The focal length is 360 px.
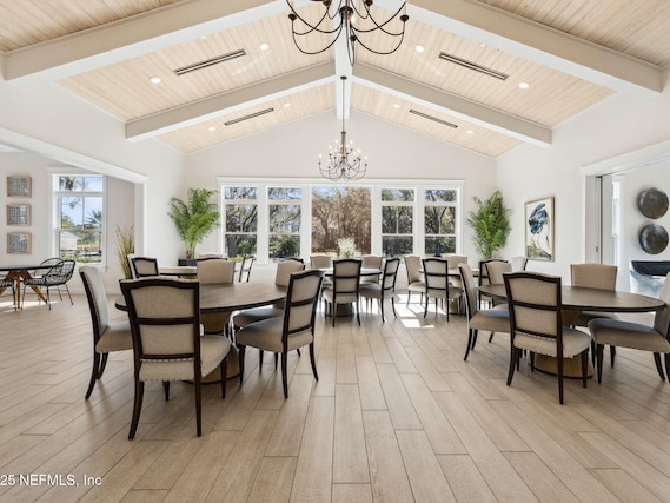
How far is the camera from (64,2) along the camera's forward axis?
3.72m

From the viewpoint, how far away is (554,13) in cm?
382

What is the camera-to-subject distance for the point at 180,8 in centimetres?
415

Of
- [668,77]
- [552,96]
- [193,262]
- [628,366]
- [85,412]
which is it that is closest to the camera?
[85,412]

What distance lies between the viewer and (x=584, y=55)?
4058mm

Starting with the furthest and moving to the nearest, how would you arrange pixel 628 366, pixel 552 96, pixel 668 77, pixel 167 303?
pixel 552 96 > pixel 668 77 > pixel 628 366 > pixel 167 303

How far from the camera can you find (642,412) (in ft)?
7.83

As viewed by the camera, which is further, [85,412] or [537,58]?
[537,58]

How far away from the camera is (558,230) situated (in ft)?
20.1

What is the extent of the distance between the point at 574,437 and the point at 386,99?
22.7 ft

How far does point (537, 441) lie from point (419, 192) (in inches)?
285

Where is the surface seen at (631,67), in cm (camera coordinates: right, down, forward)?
(346, -214, 407)

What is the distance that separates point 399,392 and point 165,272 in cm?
424

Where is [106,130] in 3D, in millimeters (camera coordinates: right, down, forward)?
(-3668, -1954, 5956)

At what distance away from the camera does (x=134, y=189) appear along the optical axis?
7.46 meters

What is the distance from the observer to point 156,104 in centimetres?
616

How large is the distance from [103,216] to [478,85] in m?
7.83

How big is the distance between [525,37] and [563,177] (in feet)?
9.23

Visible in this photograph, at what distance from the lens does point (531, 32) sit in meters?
4.06

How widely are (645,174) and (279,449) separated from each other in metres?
8.62

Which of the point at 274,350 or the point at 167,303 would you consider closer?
the point at 167,303

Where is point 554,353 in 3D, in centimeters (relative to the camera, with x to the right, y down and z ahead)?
(162, 76, 261)
